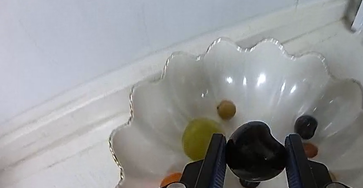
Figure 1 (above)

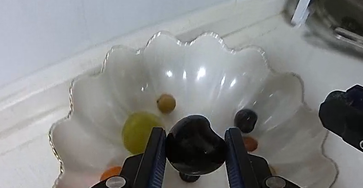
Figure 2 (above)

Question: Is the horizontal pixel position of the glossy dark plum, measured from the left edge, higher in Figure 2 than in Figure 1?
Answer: no

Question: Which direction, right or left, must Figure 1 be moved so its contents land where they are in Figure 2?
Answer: left

